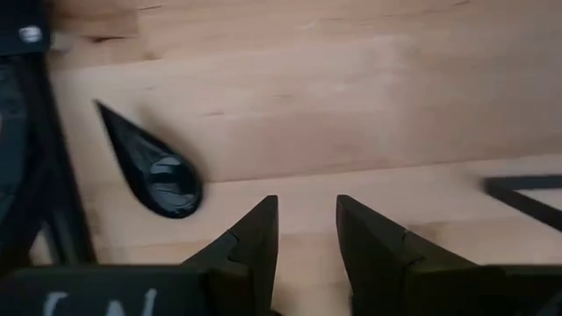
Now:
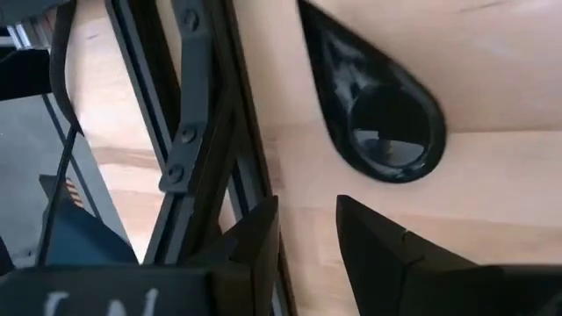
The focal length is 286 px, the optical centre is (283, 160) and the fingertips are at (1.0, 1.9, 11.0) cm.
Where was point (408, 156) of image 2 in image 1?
[183, 199]
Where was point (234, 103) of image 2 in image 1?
[52, 167]
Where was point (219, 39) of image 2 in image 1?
[39, 122]
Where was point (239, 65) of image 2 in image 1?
[58, 139]
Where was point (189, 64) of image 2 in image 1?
[8, 136]
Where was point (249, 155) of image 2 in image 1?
[67, 208]
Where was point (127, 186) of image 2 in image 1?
out of view
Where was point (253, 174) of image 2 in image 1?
[70, 222]
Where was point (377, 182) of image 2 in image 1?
[168, 219]
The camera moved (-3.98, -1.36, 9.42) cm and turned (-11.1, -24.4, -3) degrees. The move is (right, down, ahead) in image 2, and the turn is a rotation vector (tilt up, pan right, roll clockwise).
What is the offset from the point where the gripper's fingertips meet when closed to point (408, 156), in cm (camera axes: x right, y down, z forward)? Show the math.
Match in image 1: (183, 199)
Lens distortion: small
With the camera's turn undone = (183, 199) rotated by (11.1, 24.4, 3) degrees = (309, 140)
Disparity in x = 309 − 408 = -99 px
Pixels from centre = 309 − 283 = 26 px
Depth = (focal length × move right − pixels from centre × move ahead) ÷ disparity = (286 × (-3.98) − 26 × 9.42) ÷ (-99) = (-1138.28 − 244.92) ÷ (-99) = -1383.2 ÷ (-99) = 14.0 cm
Right of the camera = (x − centre x) × depth ÷ focal length = (408 − 283) × 14.0 ÷ 286 = 6.1 cm
Down from the camera = (y − centre y) × depth ÷ focal length = (156 − 160) × 14.0 ÷ 286 = -0.2 cm
Offset = (right, down, depth) − fingertips = (6.1, -0.2, 14.0) − (1.0, 1.9, 11.0) = (5.1, -2.1, 3.0) cm
Is that point where the fingertips would close? no
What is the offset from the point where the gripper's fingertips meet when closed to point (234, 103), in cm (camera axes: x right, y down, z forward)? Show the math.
Match in image 1: (52, 167)
Lens distortion: small, but the shift is too small to rely on once the turn is undone
Depth ≈ 15.2 cm
Right of the camera = (x − centre x) × depth ÷ focal length = (234 − 283) × 15.2 ÷ 286 = -2.6 cm
Down from the camera = (y − centre y) × depth ÷ focal length = (103 − 160) × 15.2 ÷ 286 = -3.0 cm
Offset = (right, down, depth) − fingertips = (-2.6, -3.0, 15.2) − (1.0, 1.9, 11.0) = (-3.6, -4.9, 4.2) cm
Is that point where the fingertips would close? no
